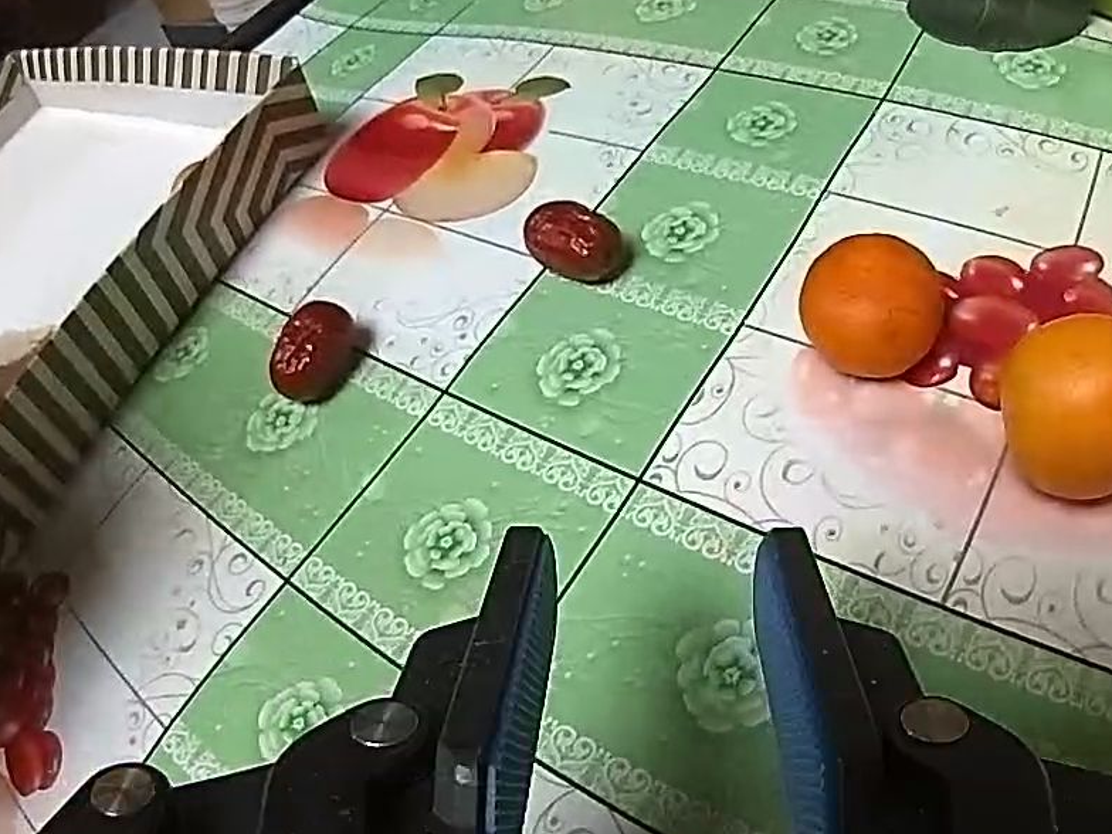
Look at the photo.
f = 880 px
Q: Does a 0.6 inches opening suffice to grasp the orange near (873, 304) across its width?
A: no
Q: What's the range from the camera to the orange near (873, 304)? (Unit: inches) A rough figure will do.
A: 7 inches
